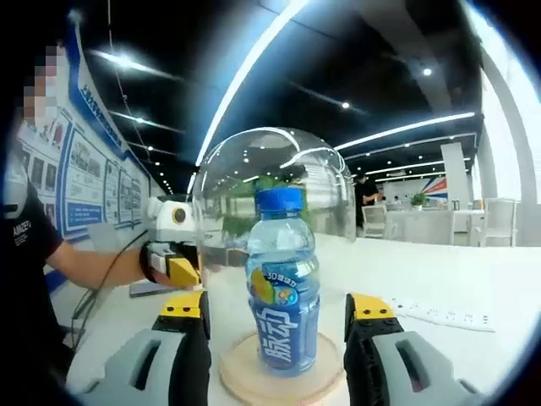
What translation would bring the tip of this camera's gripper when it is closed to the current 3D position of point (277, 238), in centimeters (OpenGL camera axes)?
(-1.2, 3.1, -1.5)

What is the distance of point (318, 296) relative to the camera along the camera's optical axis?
155 mm

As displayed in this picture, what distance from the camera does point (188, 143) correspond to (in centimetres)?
370.8

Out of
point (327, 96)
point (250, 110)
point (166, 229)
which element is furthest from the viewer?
point (250, 110)

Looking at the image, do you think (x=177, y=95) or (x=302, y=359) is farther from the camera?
(x=177, y=95)

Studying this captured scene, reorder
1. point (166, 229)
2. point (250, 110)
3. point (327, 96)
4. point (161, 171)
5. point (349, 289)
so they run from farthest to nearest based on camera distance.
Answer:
point (161, 171), point (250, 110), point (327, 96), point (349, 289), point (166, 229)

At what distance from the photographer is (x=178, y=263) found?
150 millimetres

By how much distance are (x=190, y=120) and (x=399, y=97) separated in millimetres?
3855

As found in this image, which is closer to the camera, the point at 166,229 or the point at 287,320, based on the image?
the point at 287,320

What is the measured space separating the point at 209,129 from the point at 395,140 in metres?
4.28

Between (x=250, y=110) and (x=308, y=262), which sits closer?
(x=308, y=262)

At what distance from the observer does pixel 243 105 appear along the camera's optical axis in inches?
108.68

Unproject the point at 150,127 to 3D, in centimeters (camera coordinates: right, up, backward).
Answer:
(-267.2, 170.7, -278.9)

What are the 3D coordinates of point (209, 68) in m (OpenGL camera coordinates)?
(-0.933, 1.890, -1.753)

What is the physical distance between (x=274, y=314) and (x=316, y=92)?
309.4 cm

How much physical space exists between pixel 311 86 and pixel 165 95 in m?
2.37

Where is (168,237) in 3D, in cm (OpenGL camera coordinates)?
(-15.8, -4.2, -22.3)

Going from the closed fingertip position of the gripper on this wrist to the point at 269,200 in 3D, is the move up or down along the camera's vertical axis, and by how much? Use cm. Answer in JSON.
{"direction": "up", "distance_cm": 6.2}

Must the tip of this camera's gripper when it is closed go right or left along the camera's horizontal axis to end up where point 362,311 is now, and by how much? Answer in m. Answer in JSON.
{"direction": "right", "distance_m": 0.033}

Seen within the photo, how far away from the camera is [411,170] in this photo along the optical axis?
404.3 centimetres

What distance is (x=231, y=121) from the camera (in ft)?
10.59

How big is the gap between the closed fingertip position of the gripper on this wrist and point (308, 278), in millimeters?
18

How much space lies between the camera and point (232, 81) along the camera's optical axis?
1839 millimetres

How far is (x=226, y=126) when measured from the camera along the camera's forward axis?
11.101ft

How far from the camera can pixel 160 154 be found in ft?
12.88

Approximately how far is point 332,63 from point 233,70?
4.431 ft

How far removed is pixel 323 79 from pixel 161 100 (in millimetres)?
2651
